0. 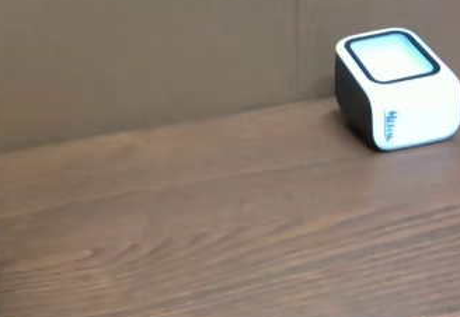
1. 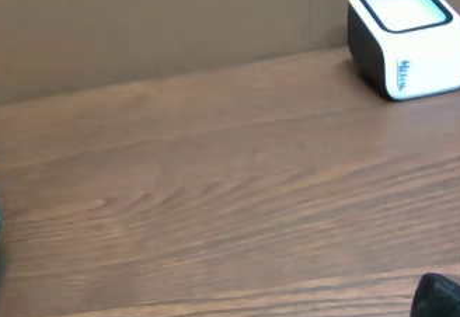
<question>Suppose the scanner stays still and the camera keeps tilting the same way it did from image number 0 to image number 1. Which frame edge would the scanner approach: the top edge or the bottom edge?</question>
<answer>the top edge</answer>
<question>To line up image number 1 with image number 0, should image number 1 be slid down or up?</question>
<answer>down</answer>
